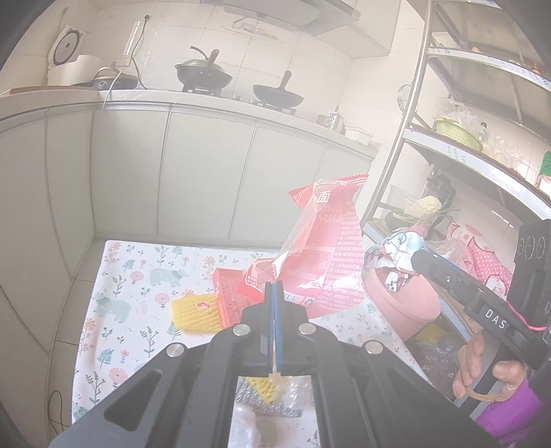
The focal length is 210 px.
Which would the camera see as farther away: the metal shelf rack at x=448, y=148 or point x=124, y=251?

The metal shelf rack at x=448, y=148 is more distant.

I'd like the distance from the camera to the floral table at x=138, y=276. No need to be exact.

Close to 11 inches.

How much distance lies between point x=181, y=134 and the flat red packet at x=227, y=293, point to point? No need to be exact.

I'd say 32 inches.

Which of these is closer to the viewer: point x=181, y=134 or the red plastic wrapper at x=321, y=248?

The red plastic wrapper at x=321, y=248, it seems.

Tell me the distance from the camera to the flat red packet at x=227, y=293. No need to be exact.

The camera is 11 inches from the flat red packet at x=227, y=293.

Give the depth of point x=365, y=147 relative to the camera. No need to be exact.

Point x=365, y=147 sits about 45 inches away.

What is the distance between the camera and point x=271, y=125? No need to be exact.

37 inches, roughly.

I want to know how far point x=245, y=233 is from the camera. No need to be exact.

It's about 47 inches away.

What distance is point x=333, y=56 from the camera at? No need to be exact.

It's 50 inches away.

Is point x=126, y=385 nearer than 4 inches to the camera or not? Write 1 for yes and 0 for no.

1

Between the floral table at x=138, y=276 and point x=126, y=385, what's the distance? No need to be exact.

I'd say 12 inches.

